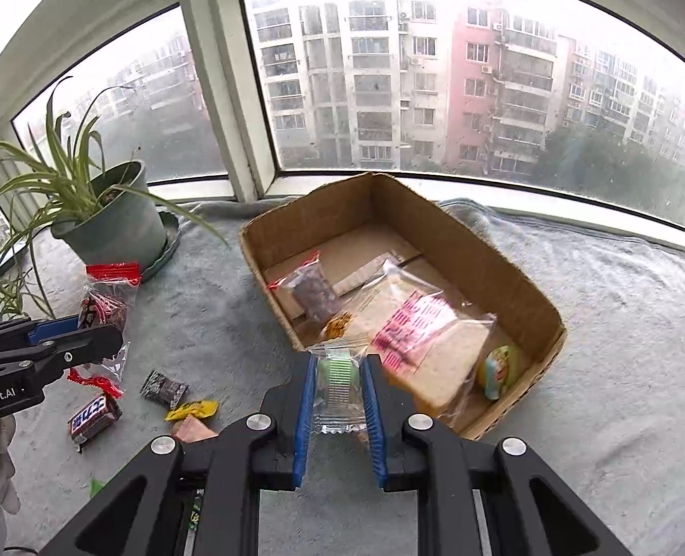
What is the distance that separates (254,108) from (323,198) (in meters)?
0.15

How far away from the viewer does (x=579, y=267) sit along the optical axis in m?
0.30

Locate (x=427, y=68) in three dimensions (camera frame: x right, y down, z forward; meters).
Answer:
(0.096, -0.235, 0.284)

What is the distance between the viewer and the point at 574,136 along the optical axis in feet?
0.94

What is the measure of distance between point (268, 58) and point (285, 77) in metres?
0.03

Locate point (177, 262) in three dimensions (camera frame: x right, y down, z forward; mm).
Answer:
(-206, -20, 354)

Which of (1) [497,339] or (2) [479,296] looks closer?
(1) [497,339]

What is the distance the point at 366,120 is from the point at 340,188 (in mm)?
107

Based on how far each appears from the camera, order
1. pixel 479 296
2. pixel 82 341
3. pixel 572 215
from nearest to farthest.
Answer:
pixel 82 341 → pixel 479 296 → pixel 572 215

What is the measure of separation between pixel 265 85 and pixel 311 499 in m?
0.43

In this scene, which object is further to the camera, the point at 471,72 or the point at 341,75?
the point at 341,75

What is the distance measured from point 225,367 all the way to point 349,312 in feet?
0.40

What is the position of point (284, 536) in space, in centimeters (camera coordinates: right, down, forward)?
(-3.9, 18.0, 15.9)

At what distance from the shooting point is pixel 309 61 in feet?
0.98

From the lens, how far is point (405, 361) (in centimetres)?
20.3

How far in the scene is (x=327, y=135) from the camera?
37.3 centimetres

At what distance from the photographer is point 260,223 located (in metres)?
0.29

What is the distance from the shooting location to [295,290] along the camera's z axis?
24.4 centimetres

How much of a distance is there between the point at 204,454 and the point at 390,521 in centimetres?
17.0

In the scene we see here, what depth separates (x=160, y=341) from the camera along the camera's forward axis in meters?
0.28

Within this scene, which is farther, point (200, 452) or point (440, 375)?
point (440, 375)

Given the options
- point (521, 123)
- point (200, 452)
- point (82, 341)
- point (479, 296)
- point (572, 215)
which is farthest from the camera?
point (572, 215)

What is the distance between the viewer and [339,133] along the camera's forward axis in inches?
14.49
